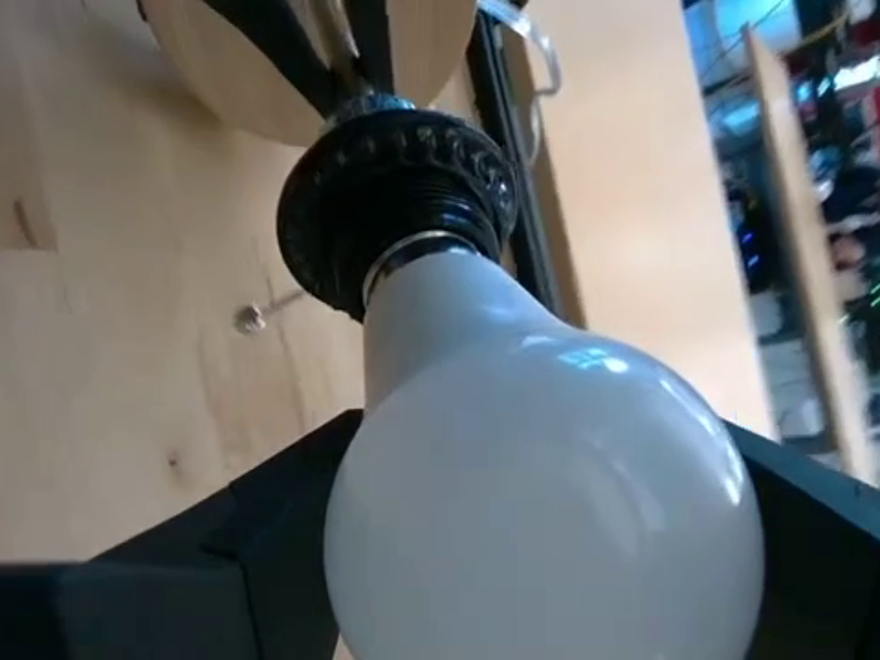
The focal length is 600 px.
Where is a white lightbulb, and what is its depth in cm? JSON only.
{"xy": [541, 534], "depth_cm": 6.3}
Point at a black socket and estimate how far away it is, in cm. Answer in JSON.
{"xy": [362, 202], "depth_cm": 13.1}
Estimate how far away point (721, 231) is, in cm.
108.6
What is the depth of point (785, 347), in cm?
278.4
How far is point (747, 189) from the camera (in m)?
2.67
